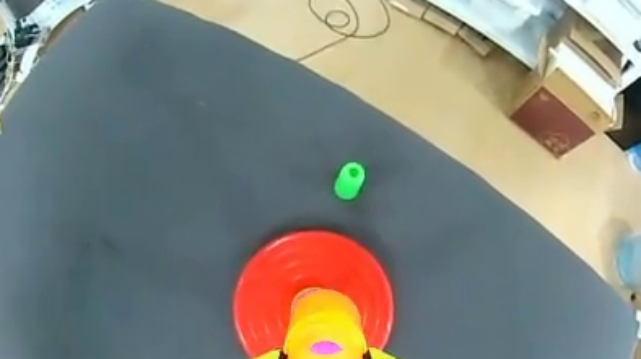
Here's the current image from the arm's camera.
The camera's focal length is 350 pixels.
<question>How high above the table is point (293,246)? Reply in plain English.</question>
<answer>Measured up from the table, point (293,246) is at 2.2 centimetres.</answer>
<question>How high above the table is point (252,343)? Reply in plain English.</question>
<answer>Point (252,343) is 2.1 centimetres above the table.</answer>
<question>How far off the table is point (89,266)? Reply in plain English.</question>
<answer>Measured up from the table, point (89,266) is at 0.0 centimetres.</answer>
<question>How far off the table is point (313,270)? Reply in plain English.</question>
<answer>Point (313,270) is 2.4 centimetres above the table.</answer>
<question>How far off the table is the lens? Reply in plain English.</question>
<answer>The lens's height over the table is 38.4 centimetres.</answer>
